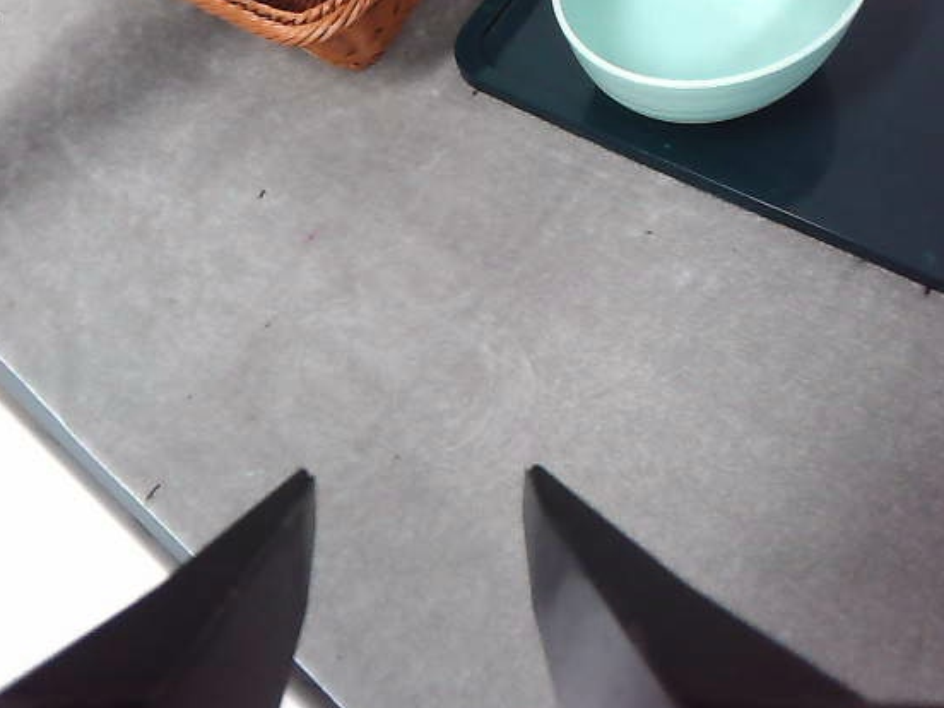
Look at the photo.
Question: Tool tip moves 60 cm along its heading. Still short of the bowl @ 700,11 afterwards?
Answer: no

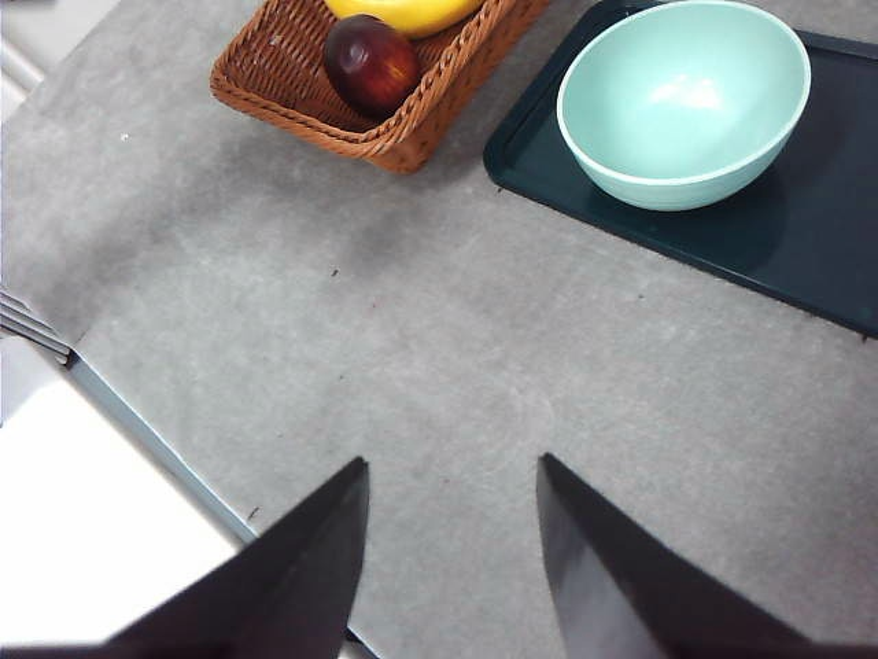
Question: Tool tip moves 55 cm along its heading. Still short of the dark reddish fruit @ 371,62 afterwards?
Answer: no

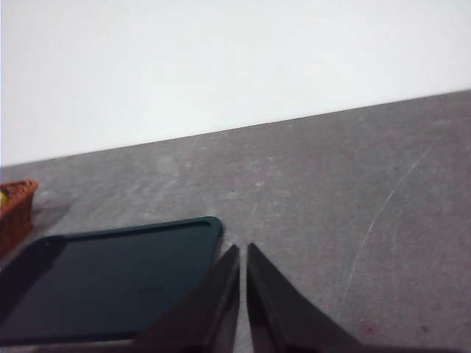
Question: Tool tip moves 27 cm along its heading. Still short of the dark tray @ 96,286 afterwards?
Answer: no

